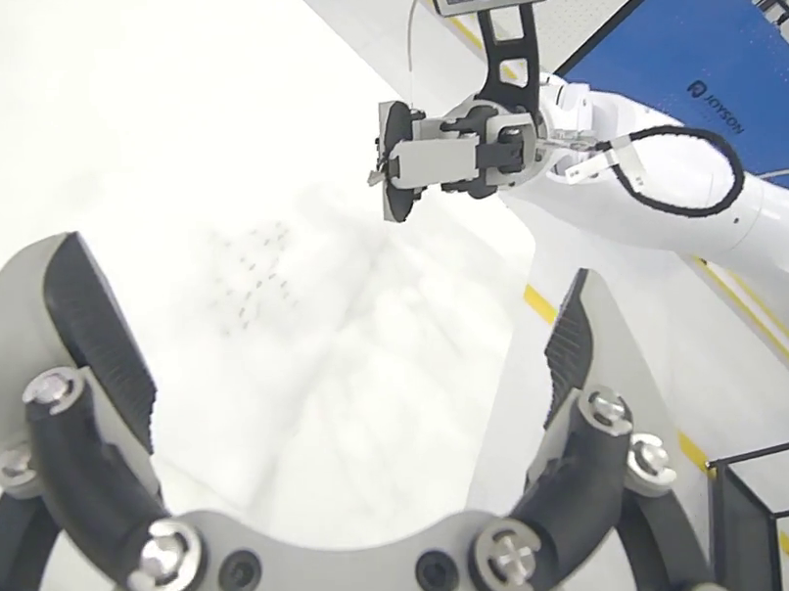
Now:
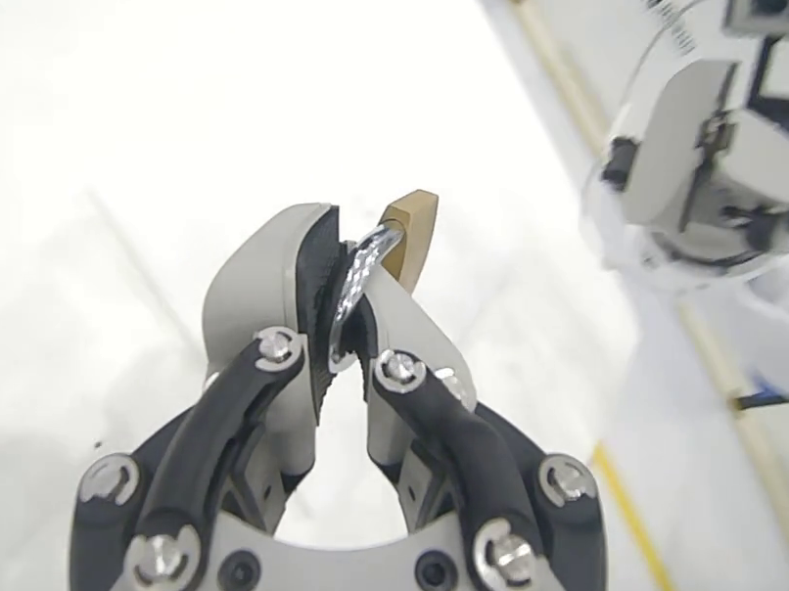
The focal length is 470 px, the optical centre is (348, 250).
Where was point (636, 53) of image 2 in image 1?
out of view
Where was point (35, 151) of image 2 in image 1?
out of view
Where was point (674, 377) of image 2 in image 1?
[634, 248]
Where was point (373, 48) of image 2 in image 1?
[194, 92]
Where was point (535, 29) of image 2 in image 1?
out of view
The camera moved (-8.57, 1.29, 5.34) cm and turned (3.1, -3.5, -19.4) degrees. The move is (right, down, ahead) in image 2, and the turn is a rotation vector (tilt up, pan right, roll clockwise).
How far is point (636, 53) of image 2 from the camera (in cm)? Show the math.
Match in image 1: out of view, so can't triangulate
Depth by eye ≈ 262.3 cm
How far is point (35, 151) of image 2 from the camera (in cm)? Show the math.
Match in image 1: out of view, so can't triangulate
Depth by eye ≈ 20.3 cm
